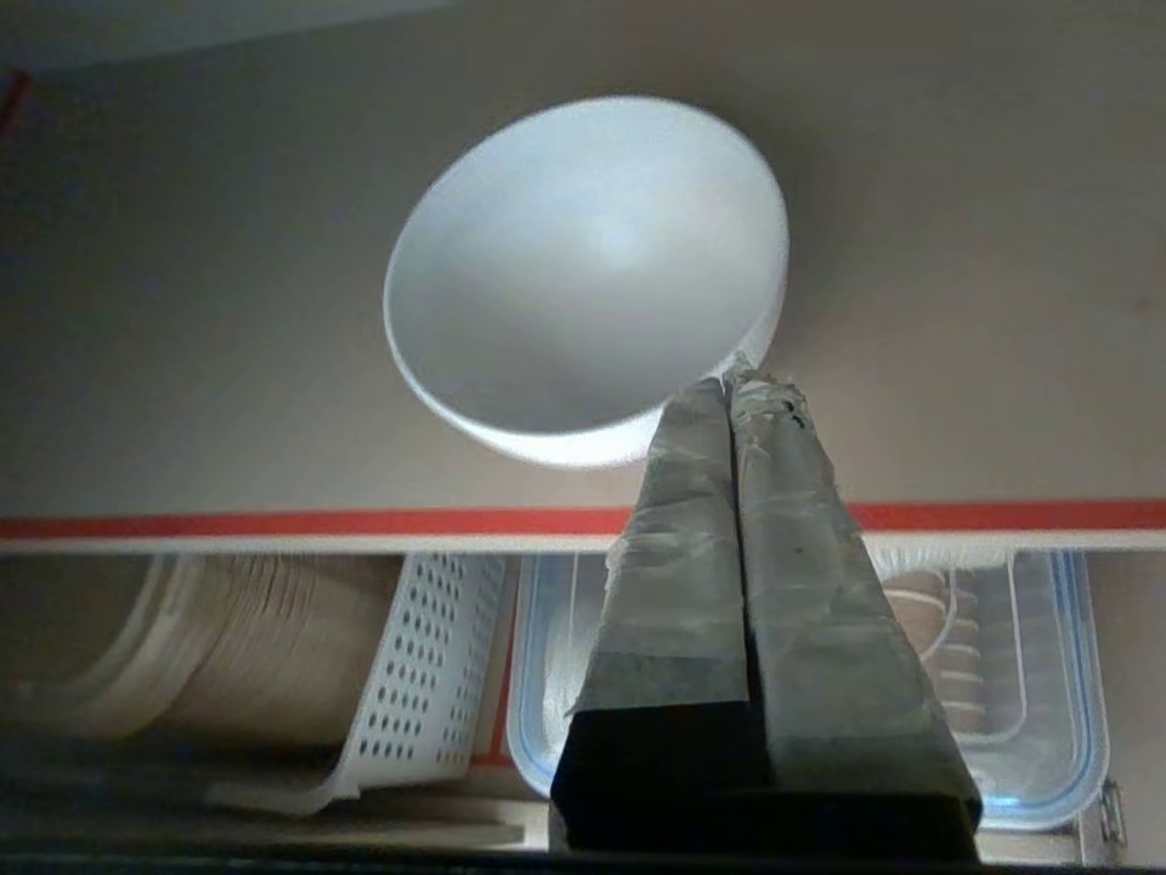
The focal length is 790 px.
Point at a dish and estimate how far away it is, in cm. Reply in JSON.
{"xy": [581, 266], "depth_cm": 27.6}
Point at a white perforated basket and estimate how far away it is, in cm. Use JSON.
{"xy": [418, 656], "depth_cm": 54.5}
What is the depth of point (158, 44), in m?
0.408
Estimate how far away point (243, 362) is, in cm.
31.4
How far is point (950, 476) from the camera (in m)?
0.237
